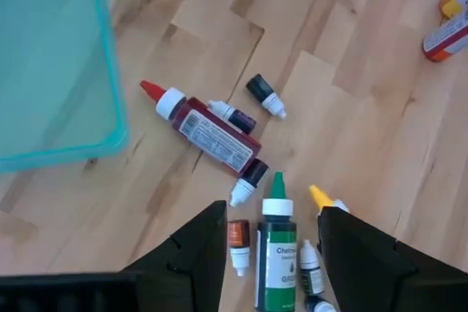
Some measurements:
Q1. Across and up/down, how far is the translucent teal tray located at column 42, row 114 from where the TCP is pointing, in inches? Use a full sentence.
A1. To line the gripper up with the translucent teal tray, it should move 7.7 in left and 0.3 in up.

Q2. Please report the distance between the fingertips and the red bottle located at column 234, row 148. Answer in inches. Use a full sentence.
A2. The separation between the fingertips and the red bottle located at column 234, row 148 measures 5.8 in.

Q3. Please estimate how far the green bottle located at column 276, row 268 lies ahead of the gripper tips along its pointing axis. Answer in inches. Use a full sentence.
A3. Counting only the direction the gripper points, the green bottle located at column 276, row 268 is ahead of the jaw tips by 4.0 in.

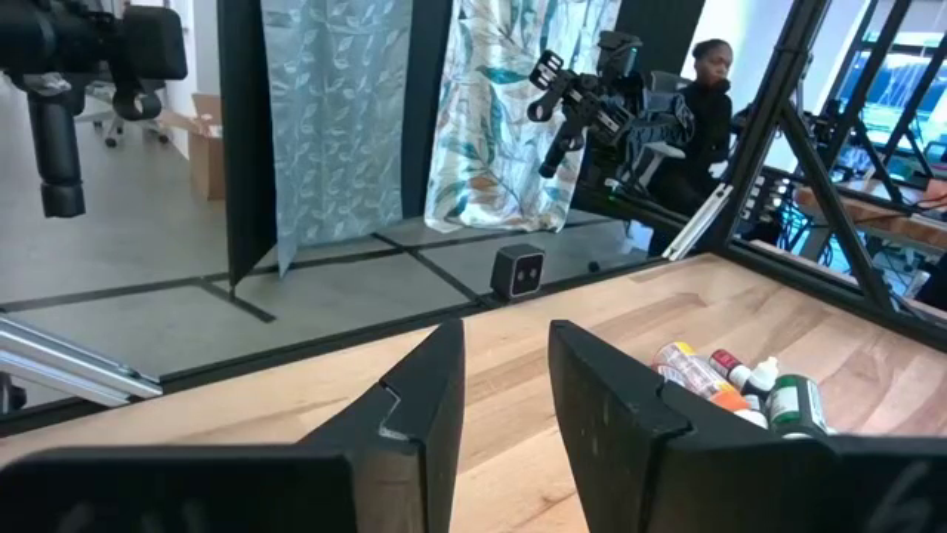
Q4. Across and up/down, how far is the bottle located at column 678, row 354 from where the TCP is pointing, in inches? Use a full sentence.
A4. To line the gripper up with the bottle located at column 678, row 354, it should move 6.2 in right and 5.9 in down.

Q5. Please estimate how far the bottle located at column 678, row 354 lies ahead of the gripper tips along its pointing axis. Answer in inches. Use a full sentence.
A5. Counting only the direction the gripper points, the bottle located at column 678, row 354 is ahead of the jaw tips by 9.7 in.

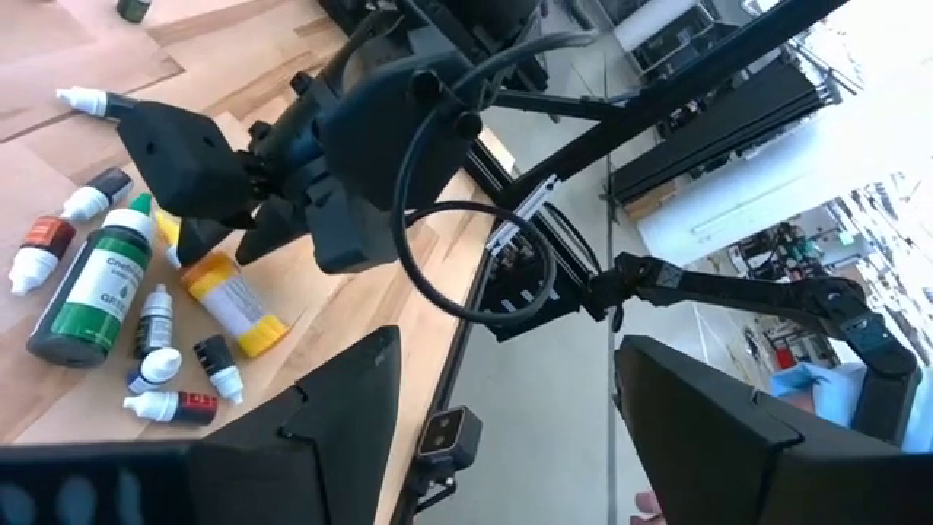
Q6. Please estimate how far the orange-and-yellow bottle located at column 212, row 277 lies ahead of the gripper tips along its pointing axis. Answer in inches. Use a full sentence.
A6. Counting only the direction the gripper points, the orange-and-yellow bottle located at column 212, row 277 is ahead of the jaw tips by 7.6 in.

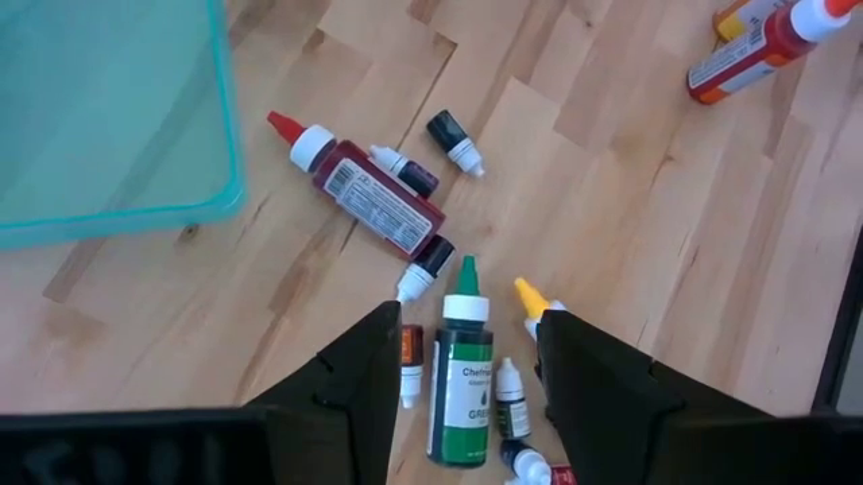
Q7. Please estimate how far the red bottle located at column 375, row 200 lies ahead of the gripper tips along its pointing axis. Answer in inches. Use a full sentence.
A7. Counting only the direction the gripper points, the red bottle located at column 375, row 200 is ahead of the jaw tips by 5.8 in.

